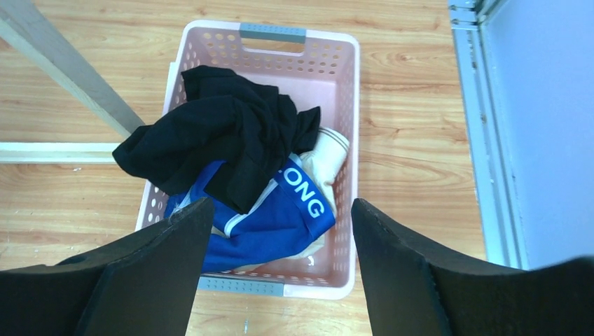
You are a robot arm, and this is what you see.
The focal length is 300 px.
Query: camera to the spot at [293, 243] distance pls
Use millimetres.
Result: About 295 mm from the camera.
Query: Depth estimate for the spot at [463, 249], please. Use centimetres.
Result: The depth is 37.1 cm.
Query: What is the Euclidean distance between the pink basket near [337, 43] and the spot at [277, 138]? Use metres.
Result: Somewhere around 0.152 m.
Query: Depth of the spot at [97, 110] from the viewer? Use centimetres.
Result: The spot at [97, 110] sits about 23.5 cm away.
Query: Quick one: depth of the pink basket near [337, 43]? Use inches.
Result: Estimated at 14.2 in.
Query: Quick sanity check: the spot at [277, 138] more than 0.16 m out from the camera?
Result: yes
